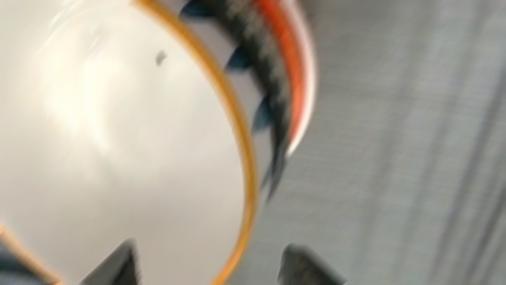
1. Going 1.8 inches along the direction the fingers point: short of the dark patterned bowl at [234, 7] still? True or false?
True.
